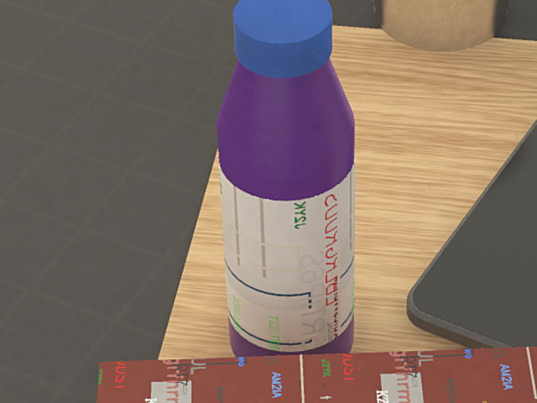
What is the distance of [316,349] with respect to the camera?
25.43 inches

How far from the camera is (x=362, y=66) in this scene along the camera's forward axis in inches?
30.81

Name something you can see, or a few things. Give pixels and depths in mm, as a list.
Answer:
- bottle (287, 185): 594 mm

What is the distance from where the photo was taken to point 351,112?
60.2 centimetres

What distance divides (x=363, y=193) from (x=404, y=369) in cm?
14.0

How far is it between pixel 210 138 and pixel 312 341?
0.138m

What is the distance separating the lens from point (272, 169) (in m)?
0.590

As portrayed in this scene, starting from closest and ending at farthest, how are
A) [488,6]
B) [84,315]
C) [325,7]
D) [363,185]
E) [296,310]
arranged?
[325,7] → [296,310] → [84,315] → [363,185] → [488,6]

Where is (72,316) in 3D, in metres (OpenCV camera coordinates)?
(-0.070, 0.041, 0.683)

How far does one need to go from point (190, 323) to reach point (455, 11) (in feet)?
0.606

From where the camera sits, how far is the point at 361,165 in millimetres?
737

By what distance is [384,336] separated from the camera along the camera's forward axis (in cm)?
66.9

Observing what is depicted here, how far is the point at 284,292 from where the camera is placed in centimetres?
62.5

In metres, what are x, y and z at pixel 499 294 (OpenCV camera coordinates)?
(0.081, 0.033, 0.671)

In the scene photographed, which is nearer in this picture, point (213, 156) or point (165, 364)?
point (165, 364)

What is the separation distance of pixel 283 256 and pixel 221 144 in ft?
0.140

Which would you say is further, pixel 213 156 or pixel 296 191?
pixel 213 156

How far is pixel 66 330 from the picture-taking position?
2.222ft
